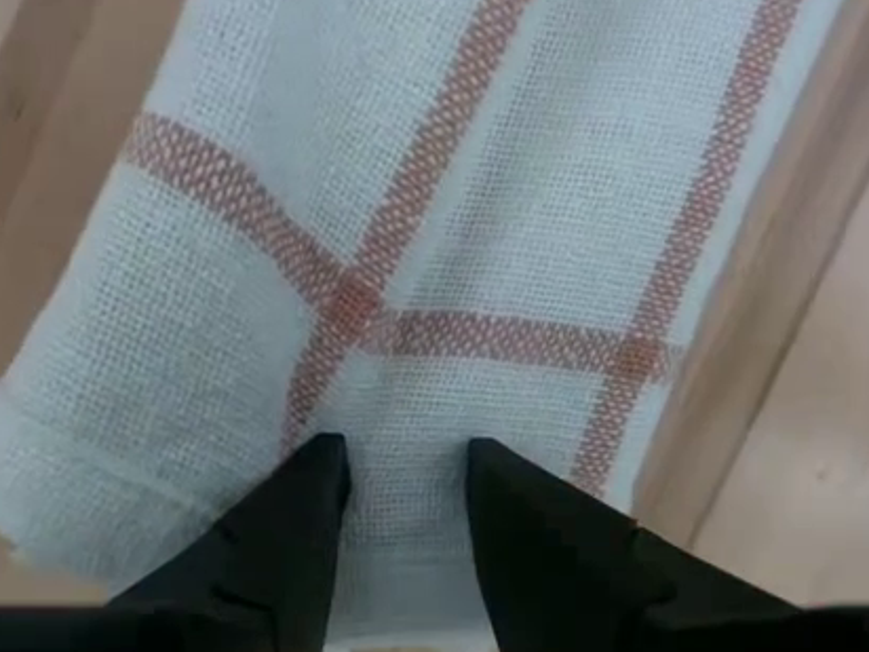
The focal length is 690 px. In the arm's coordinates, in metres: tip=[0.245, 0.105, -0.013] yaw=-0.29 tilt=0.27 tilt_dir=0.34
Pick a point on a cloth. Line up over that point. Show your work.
Cloth: pixel (397, 258)
Spot straight below the gripper: (408, 479)
Offset right in the image ≈ -0.001 m
Offset up in the image ≈ 0.035 m
Image right, in the arm's axes = (cos(yaw), sin(yaw)) = (cos(-0.29), sin(-0.29)) = (0.958, -0.286)
Image up, in the arm's axes = (-sin(yaw), cos(yaw)) = (0.286, 0.958)
Move = offset right × image right + offset up × image up = -0.001 × (0.958, -0.286) + 0.035 × (0.286, 0.958) = (0.009, 0.034) m
Goal = tip + move = (0.245, 0.105) + (0.009, 0.034) = (0.254, 0.139) m
Distance to move = √(0.009² + 0.034²) = 0.035 m
Lined up before moving (within 0.02 m)? 0.035 ≥ 0.02, so no
